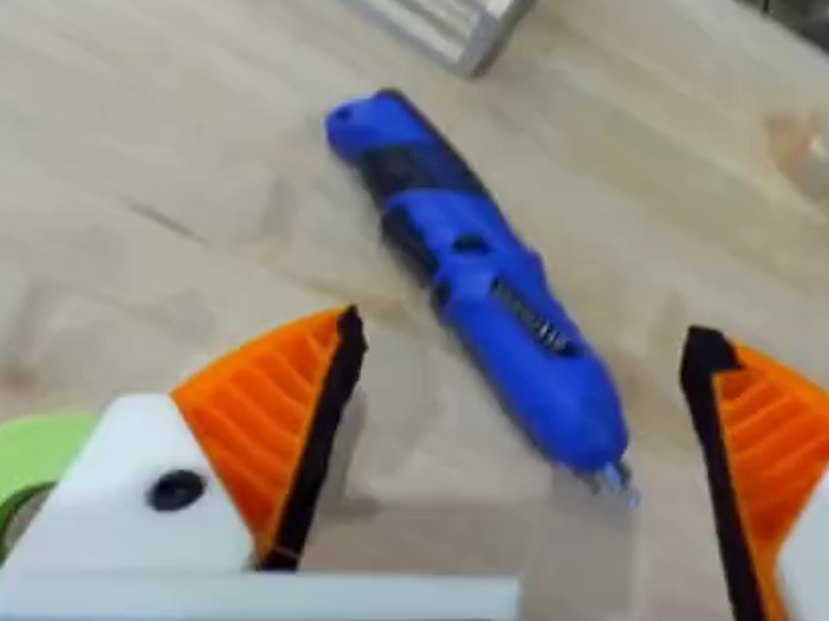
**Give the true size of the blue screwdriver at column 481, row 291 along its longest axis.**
0.217 m

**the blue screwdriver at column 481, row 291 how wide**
0.052 m

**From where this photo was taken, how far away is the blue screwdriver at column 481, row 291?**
0.321 m

